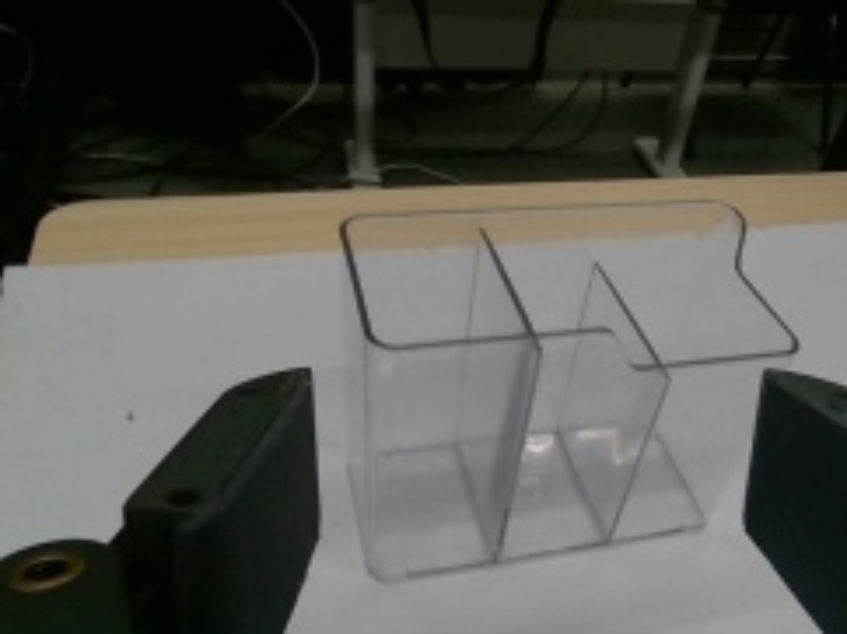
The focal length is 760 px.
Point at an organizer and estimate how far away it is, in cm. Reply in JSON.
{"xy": [572, 338], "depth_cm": 19.1}
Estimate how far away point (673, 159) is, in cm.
179.6
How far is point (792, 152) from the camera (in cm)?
199.6
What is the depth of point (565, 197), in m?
0.49
